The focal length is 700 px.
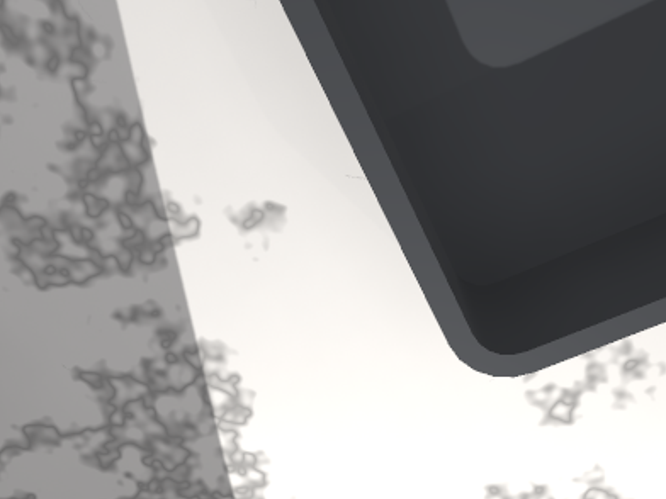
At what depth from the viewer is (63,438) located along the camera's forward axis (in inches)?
11.07

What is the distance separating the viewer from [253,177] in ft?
0.777

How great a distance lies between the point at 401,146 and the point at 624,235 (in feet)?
0.263

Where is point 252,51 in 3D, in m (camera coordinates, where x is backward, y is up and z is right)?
(-0.221, 0.063, -0.026)

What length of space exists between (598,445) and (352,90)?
18.1cm

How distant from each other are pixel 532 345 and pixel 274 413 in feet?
0.369

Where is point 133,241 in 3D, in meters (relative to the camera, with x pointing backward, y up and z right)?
(-0.248, 0.003, -0.070)

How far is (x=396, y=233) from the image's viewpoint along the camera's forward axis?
0.189 metres

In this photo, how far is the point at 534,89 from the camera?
21.9 centimetres

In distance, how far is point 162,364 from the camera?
0.874ft

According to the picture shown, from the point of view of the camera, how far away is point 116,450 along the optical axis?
28.3 cm

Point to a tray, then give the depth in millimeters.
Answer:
[598,114], 221 millimeters

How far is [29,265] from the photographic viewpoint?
25.3cm

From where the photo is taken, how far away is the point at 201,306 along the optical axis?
0.256 m
